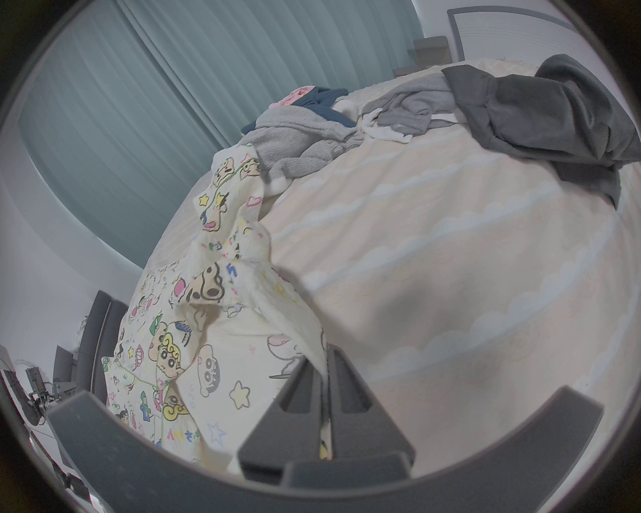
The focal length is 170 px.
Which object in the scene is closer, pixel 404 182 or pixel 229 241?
pixel 404 182

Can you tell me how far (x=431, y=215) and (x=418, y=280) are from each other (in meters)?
0.061

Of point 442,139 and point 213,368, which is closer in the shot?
point 213,368

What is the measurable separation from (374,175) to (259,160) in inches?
6.78

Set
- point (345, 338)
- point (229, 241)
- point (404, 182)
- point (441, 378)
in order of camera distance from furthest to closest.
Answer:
point (229, 241) → point (404, 182) → point (345, 338) → point (441, 378)

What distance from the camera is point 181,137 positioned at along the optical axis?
0.807m

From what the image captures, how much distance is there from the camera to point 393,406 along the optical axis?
0.236 ft

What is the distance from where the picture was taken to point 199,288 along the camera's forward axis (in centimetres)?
13.0

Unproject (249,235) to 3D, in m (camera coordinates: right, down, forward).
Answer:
(-0.082, -0.025, 0.192)

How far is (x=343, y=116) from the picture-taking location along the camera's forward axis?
253 millimetres

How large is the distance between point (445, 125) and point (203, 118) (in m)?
1.272

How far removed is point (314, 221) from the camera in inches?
7.24

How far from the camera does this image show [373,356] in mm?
93

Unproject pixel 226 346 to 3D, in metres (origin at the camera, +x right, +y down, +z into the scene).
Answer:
(-0.080, 0.076, 0.125)

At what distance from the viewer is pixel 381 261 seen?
0.127 meters

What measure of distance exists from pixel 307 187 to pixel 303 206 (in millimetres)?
43

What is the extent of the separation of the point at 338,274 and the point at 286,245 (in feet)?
0.233

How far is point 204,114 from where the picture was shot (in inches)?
29.51

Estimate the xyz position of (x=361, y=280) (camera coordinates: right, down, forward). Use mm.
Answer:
(30, 18, 125)

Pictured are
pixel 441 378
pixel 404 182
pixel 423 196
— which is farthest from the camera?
pixel 404 182

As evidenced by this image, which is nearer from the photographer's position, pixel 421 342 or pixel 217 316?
pixel 421 342

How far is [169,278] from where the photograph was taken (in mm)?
247

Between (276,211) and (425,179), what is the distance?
184 millimetres
